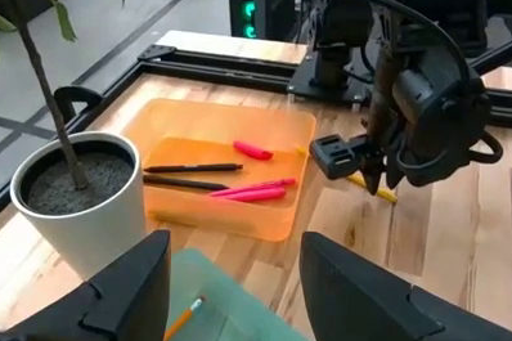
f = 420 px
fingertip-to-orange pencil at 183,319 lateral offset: 3 cm to the left
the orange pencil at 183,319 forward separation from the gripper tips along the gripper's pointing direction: 26 cm
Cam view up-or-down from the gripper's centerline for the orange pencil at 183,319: down
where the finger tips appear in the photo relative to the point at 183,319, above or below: above
